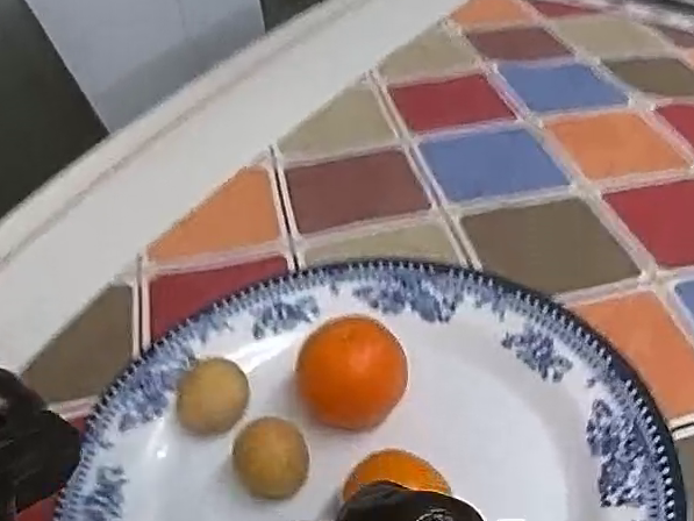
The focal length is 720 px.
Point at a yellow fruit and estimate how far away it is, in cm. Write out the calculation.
Location: (269, 452)
Endpoints: (270, 418), (270, 498)
Apparent size = 498 - 418 = 80 px
Physical size ≈ 2.7 cm
Depth = focal length * physical size / apparent size = 720 * 2.7 / 80 = 24.3 cm
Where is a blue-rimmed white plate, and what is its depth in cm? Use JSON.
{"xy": [521, 405], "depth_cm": 26.2}
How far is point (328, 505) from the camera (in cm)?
24.1
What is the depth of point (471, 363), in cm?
27.6
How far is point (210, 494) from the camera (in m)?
0.25
